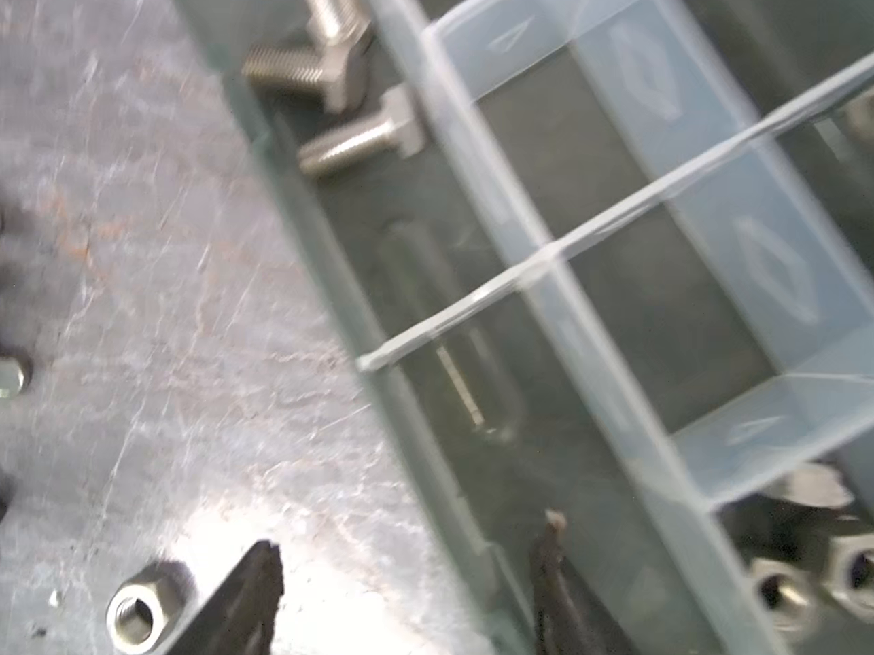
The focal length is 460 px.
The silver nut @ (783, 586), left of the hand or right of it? Right
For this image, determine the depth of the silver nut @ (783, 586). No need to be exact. Approximately 6 in
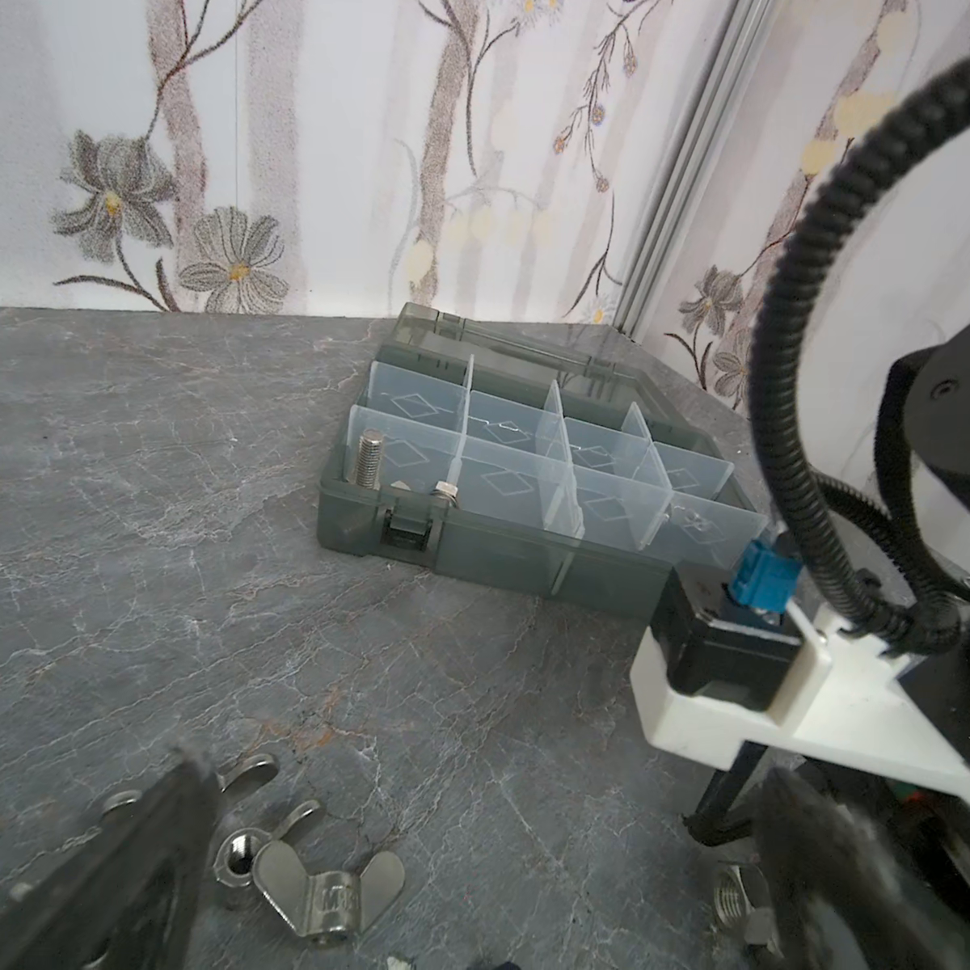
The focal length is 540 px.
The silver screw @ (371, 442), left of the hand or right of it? Left
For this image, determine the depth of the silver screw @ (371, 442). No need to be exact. Approximately 13 in
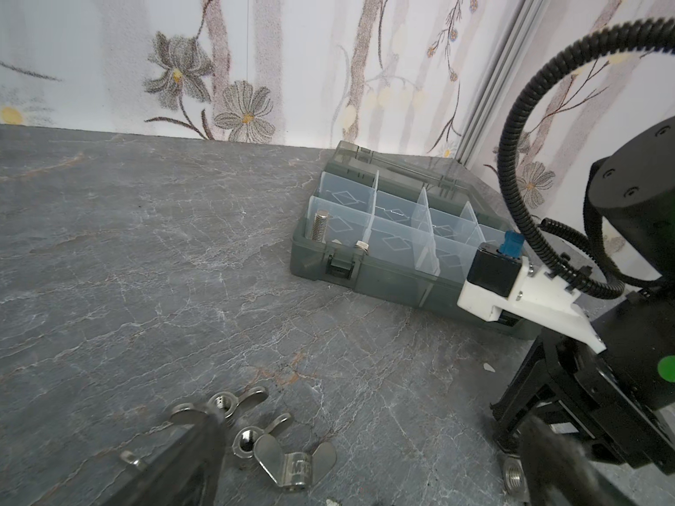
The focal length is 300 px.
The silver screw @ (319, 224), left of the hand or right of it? Left
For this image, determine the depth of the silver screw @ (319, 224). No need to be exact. Approximately 12 in
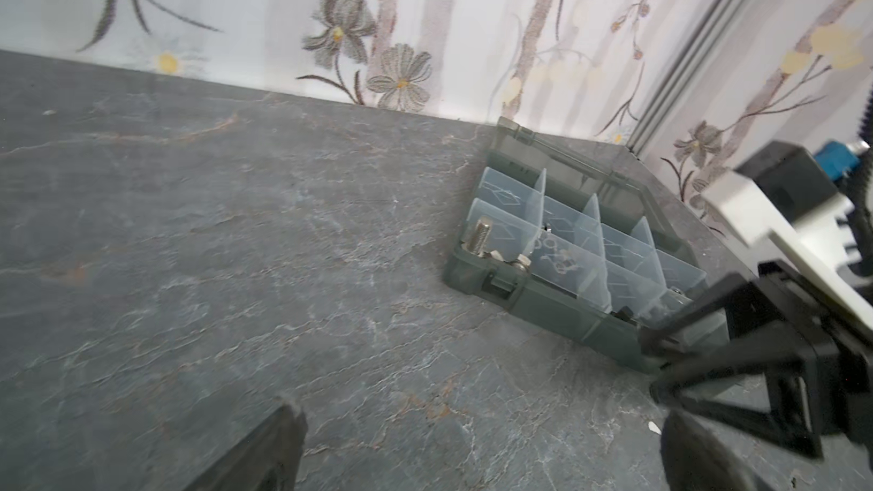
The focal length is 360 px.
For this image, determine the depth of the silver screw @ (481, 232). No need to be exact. Approximately 13 in
